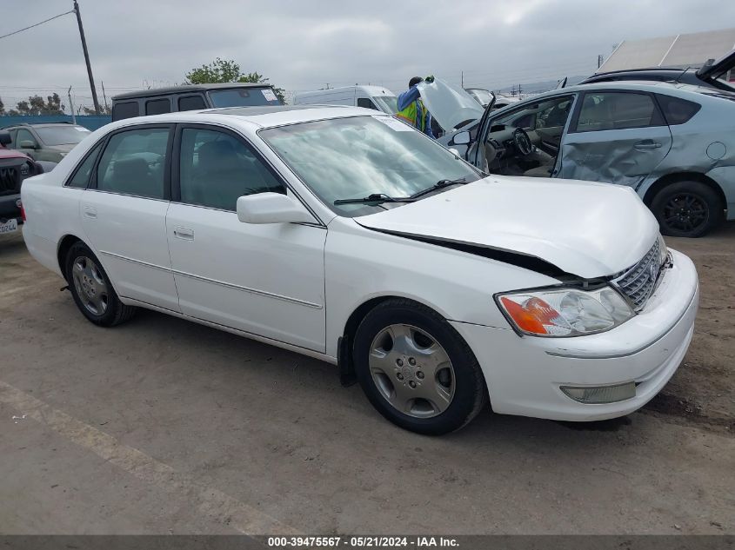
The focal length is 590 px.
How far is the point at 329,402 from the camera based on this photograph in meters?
3.44

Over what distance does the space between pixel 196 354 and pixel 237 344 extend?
29cm

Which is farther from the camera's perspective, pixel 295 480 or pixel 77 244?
pixel 77 244

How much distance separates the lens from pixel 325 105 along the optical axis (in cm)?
427

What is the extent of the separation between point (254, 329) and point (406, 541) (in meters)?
1.63

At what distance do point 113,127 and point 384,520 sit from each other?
349 cm

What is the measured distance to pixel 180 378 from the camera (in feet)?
12.6

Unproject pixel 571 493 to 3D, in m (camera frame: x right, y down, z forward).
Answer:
(0.87, 0.93, 2.54)

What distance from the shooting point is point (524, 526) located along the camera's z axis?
237 centimetres

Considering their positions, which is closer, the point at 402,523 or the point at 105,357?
the point at 402,523

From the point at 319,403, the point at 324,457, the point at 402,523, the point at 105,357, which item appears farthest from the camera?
the point at 105,357

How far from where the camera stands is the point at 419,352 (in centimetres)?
284

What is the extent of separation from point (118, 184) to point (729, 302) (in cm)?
454

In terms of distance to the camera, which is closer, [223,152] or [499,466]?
[499,466]

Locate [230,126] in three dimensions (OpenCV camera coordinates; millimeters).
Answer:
(-826, -894, 3570)

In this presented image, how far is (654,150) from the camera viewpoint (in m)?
5.95

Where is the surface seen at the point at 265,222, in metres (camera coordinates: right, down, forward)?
(-0.53, -0.27, 3.08)

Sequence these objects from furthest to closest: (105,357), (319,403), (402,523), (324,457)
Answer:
(105,357) → (319,403) → (324,457) → (402,523)

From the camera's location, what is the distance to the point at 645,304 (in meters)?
2.78

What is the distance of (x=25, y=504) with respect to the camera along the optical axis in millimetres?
2701

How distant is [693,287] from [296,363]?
240 cm

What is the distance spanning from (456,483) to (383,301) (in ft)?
2.97

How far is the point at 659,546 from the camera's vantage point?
221 centimetres
